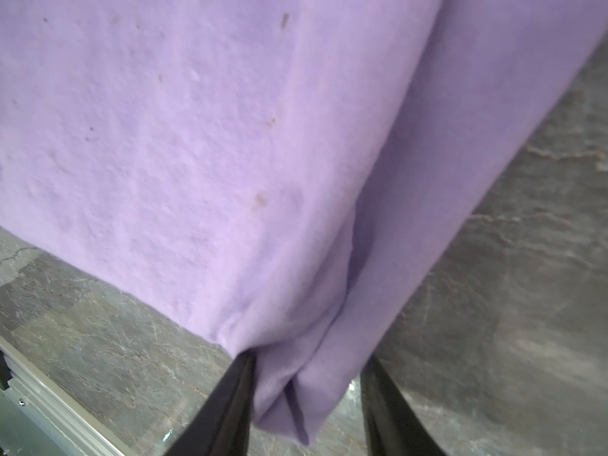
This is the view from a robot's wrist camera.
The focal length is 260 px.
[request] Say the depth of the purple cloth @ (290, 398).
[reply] 9.5 centimetres
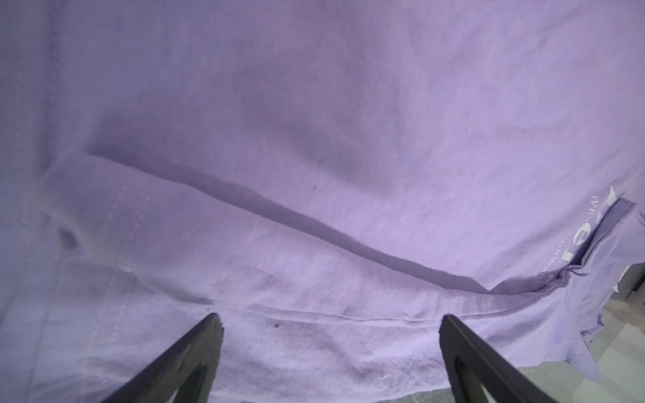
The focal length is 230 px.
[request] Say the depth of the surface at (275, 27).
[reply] 8.4 centimetres
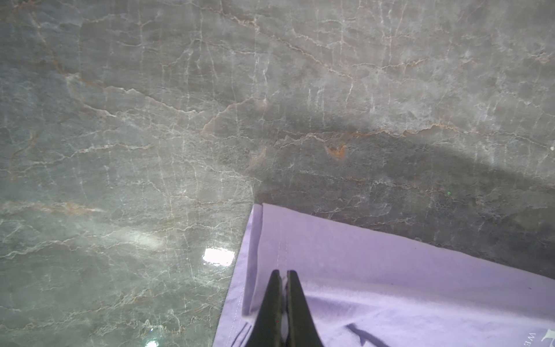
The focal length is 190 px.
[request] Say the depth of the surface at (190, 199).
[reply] 18.0 centimetres
